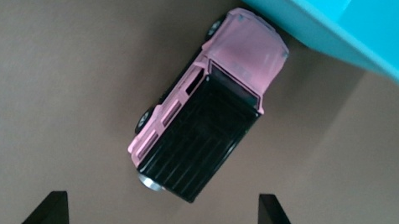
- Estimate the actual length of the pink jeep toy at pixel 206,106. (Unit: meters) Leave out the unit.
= 0.133
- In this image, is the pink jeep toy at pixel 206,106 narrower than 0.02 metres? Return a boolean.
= false
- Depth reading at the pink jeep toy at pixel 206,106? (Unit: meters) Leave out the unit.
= 0.191
